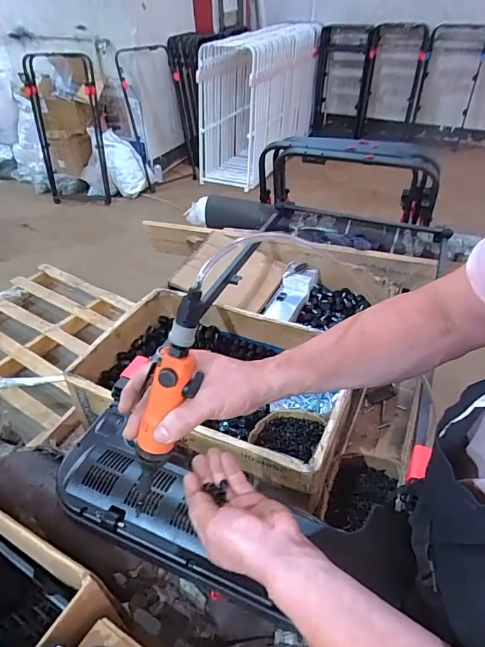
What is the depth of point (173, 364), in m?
0.41
